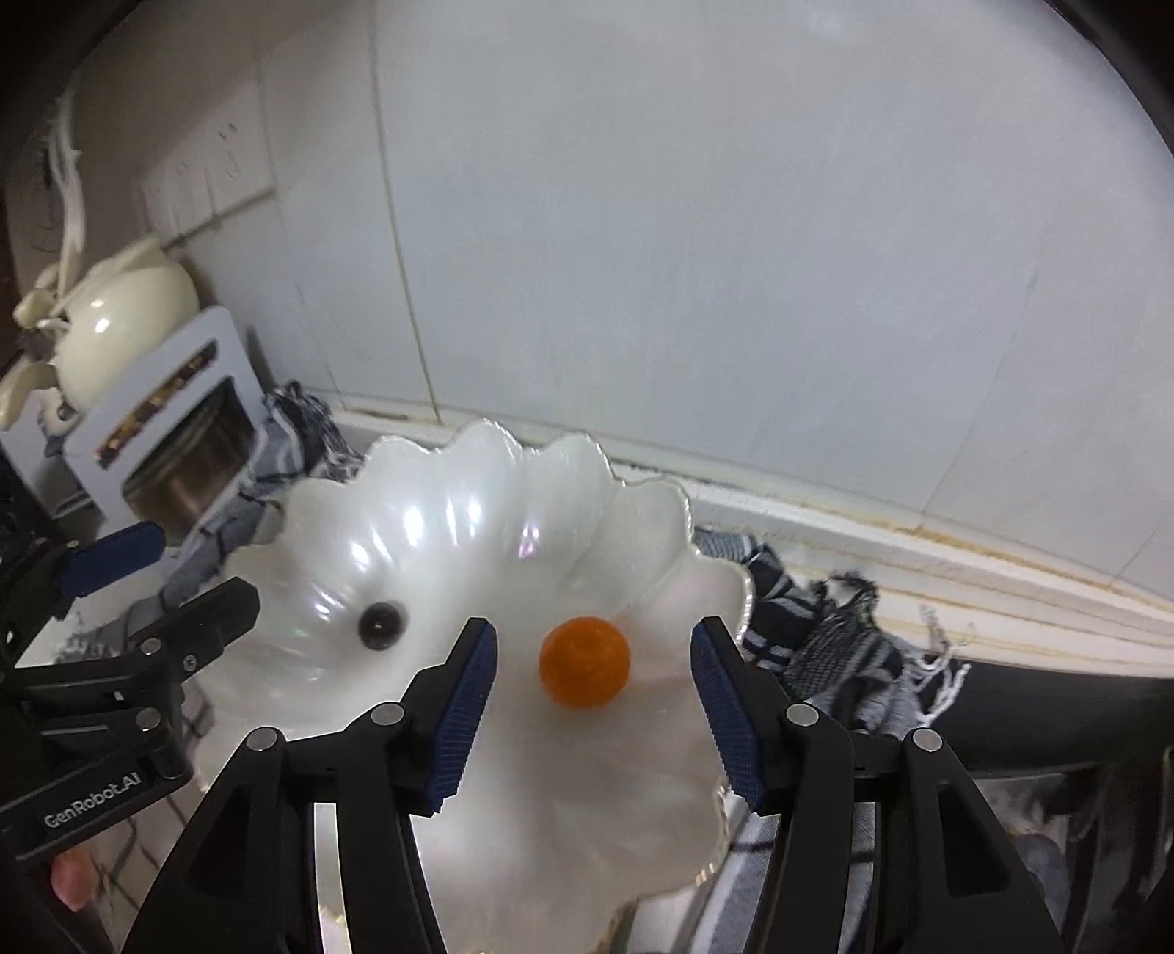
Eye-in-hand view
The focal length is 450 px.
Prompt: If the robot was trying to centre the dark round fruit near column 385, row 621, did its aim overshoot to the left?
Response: No

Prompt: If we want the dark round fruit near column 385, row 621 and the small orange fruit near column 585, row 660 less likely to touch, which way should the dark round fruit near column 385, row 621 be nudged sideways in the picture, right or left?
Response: Left

